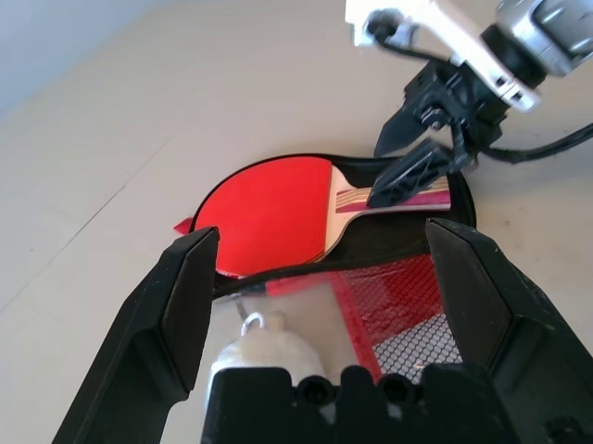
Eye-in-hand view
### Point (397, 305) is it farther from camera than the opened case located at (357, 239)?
no

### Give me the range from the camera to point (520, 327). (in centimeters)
Somewhere near 7.9 cm.

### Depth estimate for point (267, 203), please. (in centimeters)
Roughly 35.4 cm.

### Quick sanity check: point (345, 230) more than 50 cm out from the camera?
no

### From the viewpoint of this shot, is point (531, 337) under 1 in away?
no

